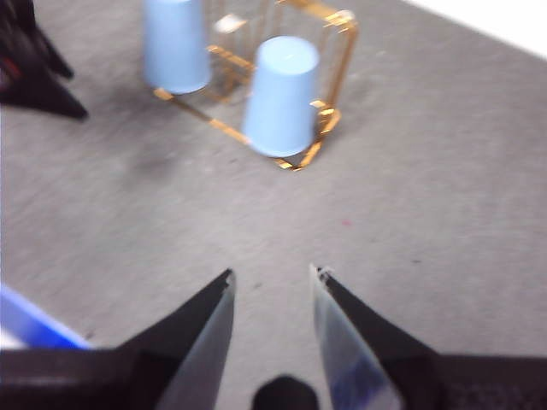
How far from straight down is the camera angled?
32 degrees

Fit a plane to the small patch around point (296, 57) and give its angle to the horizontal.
6 degrees

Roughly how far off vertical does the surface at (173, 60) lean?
7 degrees

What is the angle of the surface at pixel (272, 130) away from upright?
5 degrees

